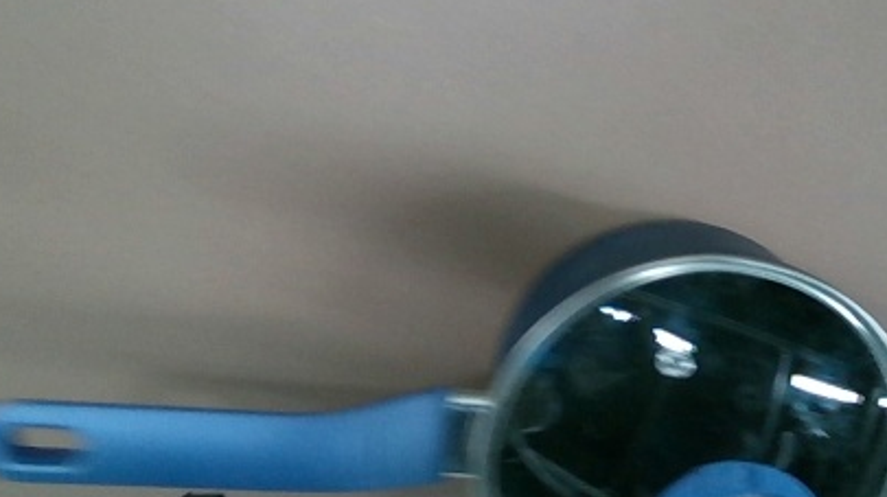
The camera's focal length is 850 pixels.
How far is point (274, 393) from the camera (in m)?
0.385
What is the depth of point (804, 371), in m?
0.298
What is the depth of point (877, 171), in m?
0.381
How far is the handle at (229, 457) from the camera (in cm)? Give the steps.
Physical span ≈ 2.7 cm
Edges: (228, 410), (230, 489)
Span in pixels = √((230 − 228)² + (489 − 410)²) = 79 px
Distance = focal length × physical span ÷ span in pixels = 850 × 2.7 ÷ 79 = 29.1 cm
